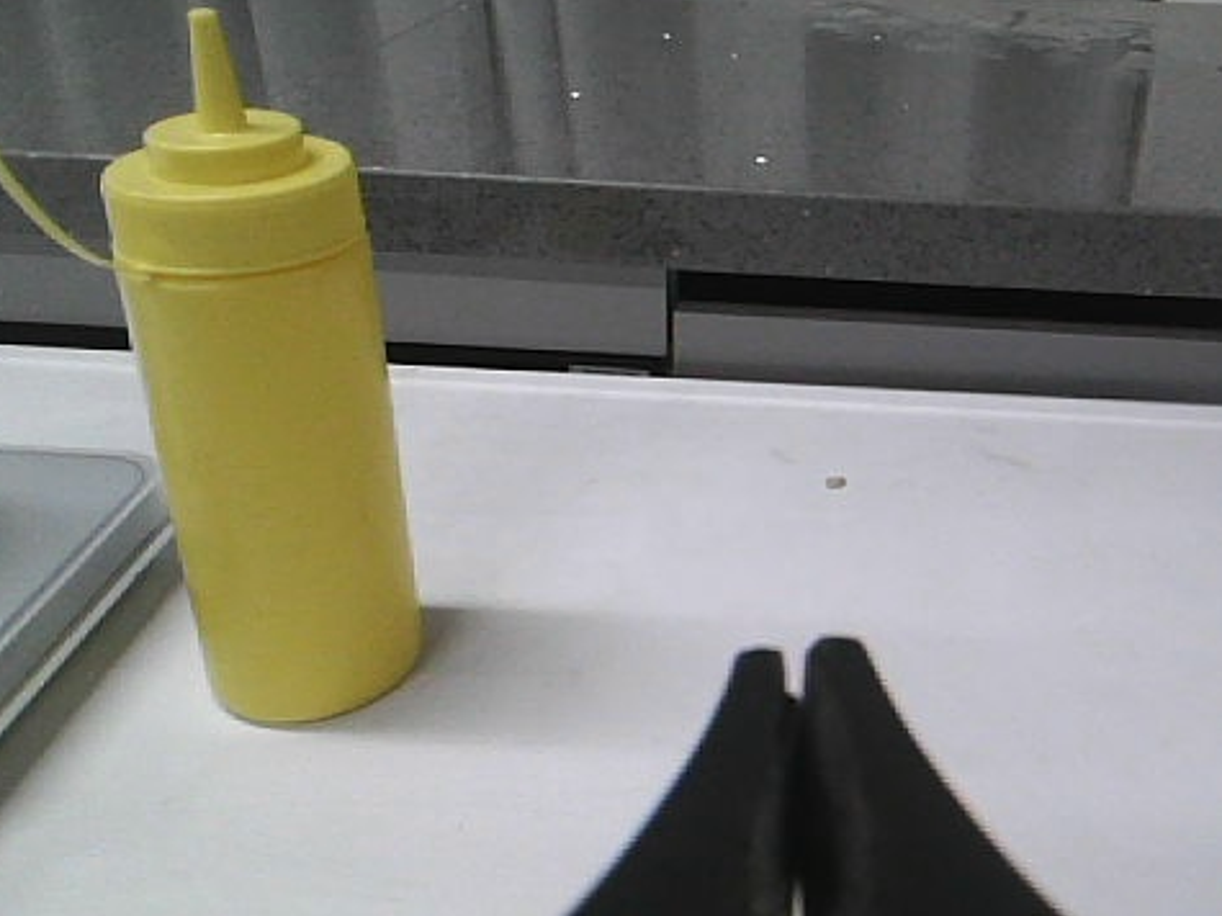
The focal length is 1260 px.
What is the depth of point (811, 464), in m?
0.534
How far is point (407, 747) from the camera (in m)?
0.368
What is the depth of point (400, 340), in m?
0.619
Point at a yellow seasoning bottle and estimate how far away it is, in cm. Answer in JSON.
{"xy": [261, 425], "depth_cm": 32.6}
